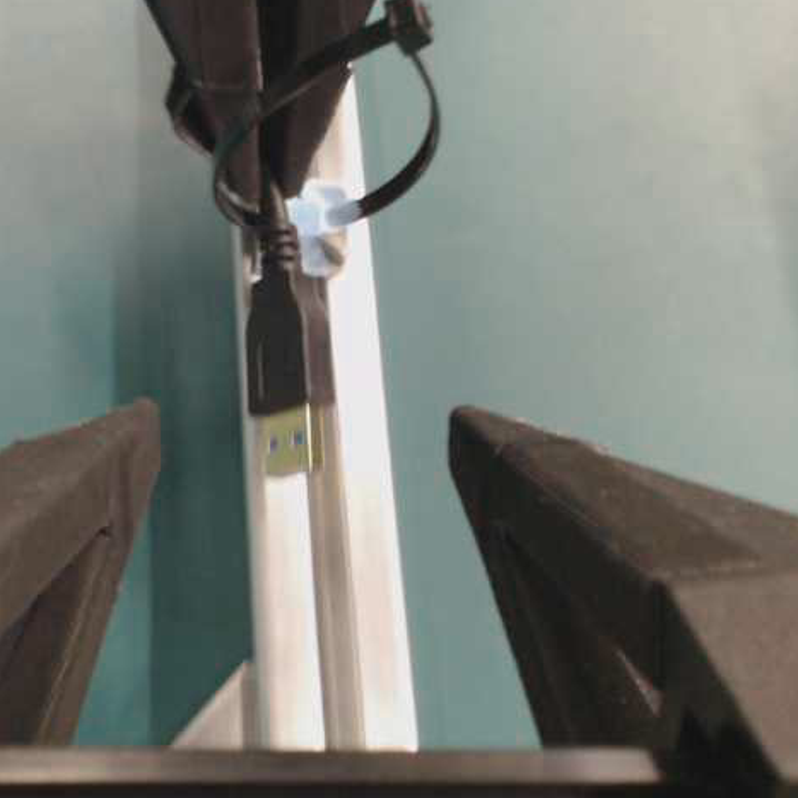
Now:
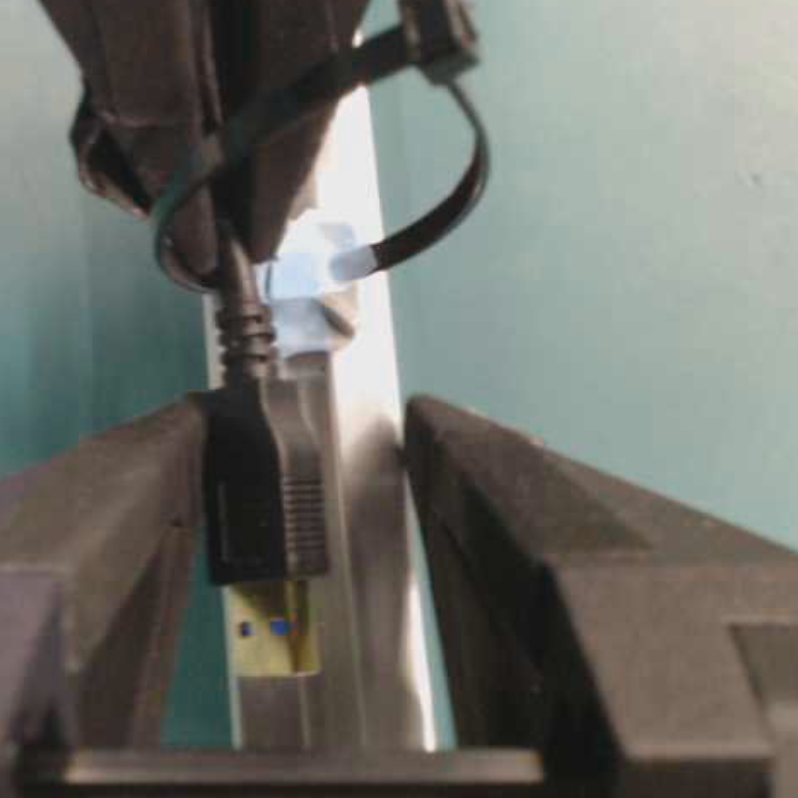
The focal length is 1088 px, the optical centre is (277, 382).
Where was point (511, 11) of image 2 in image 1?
[467, 58]
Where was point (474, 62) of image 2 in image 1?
[429, 41]
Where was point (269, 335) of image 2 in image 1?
[295, 244]
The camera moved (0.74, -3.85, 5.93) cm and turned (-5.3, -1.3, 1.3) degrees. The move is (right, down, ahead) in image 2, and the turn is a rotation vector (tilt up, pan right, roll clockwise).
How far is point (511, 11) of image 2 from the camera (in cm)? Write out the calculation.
Match in image 1: (467, 58)
Lens distortion: small
Corrected for the turn = (467, 58) rotated by (5.3, 1.3, -1.3) degrees = (490, -61)
Shift in y = -61 − 11 = -72 px
Pixels from centre = -61 − 382 = -443 px
Depth = (focal length × move down − pixels from centre × move ahead) / shift = (1088 × (-3.85) − (-443) × 5.93) / (-72) = (-4188.8 − (-2626.99)) / (-72) = -1561.81 / (-72) = 21.7 cm
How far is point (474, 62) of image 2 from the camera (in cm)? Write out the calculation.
Match in image 1: (429, 41)
Lens distortion: small
Corrected for the turn = (429, 41) rotated by (5.3, 1.3, -1.3) degrees = (451, -78)
Shift in y = -78 − 62 = -140 px
Pixels from centre = -78 − 382 = -460 px
Depth = (focal length × move down − pixels from centre × move ahead) / shift = (1088 × (-3.85) − (-460) × 5.93) / (-140) = (-4188.8 − (-2727.8)) / (-140) = -1461 / (-140) = 10.4 cm
